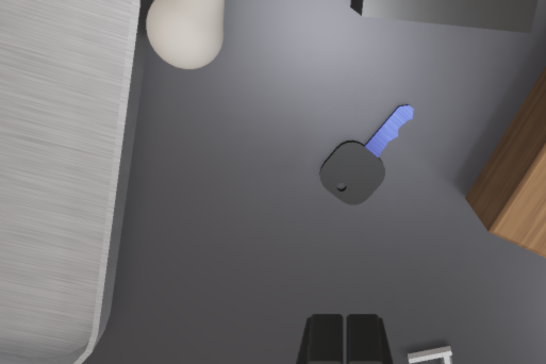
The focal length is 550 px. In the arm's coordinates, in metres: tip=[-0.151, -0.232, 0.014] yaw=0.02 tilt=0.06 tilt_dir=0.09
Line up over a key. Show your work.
Key: at (361, 161)
Where the gripper would land: (332, 203)
Offset right in the picture ~ 0.012 m
Offset up in the picture ~ 0.021 m
Picture right, in the arm's axes = (cos(yaw), sin(yaw)) = (cos(0.02), sin(0.02)) = (1.000, 0.020)
Picture up, in the arm's axes = (-sin(yaw), cos(yaw)) = (-0.020, 1.000)
Move = offset right * picture right + offset up * picture up = 0.012 * (1.000, 0.020) + 0.021 * (-0.020, 1.000) = (0.012, 0.021) m
Goal = tip + move = (-0.151, -0.232) + (0.012, 0.021) = (-0.139, -0.211) m
Length of the move = sqrt(0.012**2 + 0.021**2) = 0.024 m
Already lined up (within 0.02 m)? 0.024 >= 0.02, so no
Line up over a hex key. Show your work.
Hex key: at (445, 361)
Where the gripper would land: (332, 203)
Offset right in the picture ~ 0.058 m
Offset up in the picture ~ -0.087 m
Picture right, in the arm's axes = (cos(yaw), sin(yaw)) = (cos(0.02), sin(0.02)) = (1.000, 0.020)
Picture up, in the arm's axes = (-sin(yaw), cos(yaw)) = (-0.020, 1.000)
Move = offset right * picture right + offset up * picture up = 0.058 * (1.000, 0.020) + (-0.087) * (-0.020, 1.000) = (0.060, -0.086) m
Goal = tip + move = (-0.151, -0.232) + (0.060, -0.086) = (-0.091, -0.318) m
Length of the move = sqrt(0.060**2 + (-0.086)**2) = 0.105 m
Already lined up (within 0.02 m)? 0.105 >= 0.02, so no
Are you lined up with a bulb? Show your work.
Bulb: at (186, 31)
Where the gripper would land: (332, 203)
Offset right in the picture ~ -0.050 m
Offset up in the picture ~ 0.073 m
Picture right, in the arm's axes = (cos(yaw), sin(yaw)) = (cos(0.02), sin(0.02)) = (1.000, 0.020)
Picture up, in the arm's axes = (-sin(yaw), cos(yaw)) = (-0.020, 1.000)
Move = offset right * picture right + offset up * picture up = -0.050 * (1.000, 0.020) + 0.073 * (-0.020, 1.000) = (-0.051, 0.072) m
Goal = tip + move = (-0.151, -0.232) + (-0.051, 0.072) = (-0.202, -0.160) m
Length of the move = sqrt((-0.051)**2 + 0.072**2) = 0.088 m
Lined up (within 0.02 m)? 0.088 >= 0.02, so no
